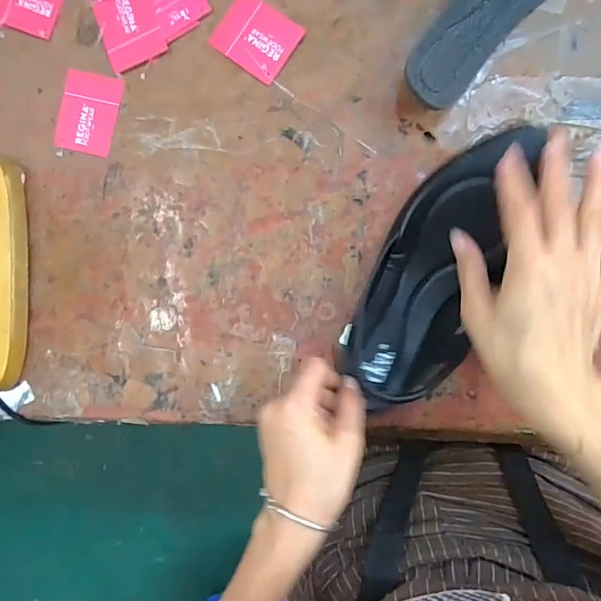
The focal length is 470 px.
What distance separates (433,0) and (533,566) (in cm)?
44.3

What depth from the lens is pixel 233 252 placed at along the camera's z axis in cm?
42.3

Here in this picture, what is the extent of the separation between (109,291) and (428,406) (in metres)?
0.303

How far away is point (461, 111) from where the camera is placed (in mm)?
384

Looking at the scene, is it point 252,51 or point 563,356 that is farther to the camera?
point 252,51

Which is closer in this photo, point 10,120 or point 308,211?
point 308,211

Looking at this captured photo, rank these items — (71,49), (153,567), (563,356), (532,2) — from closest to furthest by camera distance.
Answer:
(563,356)
(532,2)
(71,49)
(153,567)

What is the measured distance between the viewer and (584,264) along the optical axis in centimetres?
27.6

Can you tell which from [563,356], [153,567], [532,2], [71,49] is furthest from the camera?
[153,567]

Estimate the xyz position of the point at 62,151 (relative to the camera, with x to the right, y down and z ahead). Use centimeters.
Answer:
(-22.0, -13.8, 44.5)

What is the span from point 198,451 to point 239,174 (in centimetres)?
93.6

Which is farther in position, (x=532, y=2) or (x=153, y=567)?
(x=153, y=567)

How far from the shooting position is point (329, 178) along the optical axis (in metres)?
0.404

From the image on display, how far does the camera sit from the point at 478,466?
1.334 feet

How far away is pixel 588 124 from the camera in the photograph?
367 mm

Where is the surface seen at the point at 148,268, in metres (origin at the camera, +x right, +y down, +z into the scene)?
(-0.139, -0.029, 0.437)

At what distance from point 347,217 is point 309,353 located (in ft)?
0.399

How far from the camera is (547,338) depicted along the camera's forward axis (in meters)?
0.268

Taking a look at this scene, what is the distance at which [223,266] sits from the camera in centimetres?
42.4

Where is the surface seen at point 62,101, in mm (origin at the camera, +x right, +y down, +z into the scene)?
(-221, -185, 447)

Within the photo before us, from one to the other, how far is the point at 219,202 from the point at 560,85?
0.299 meters

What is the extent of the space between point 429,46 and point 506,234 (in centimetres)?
17.7

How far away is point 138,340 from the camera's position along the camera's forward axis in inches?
17.26
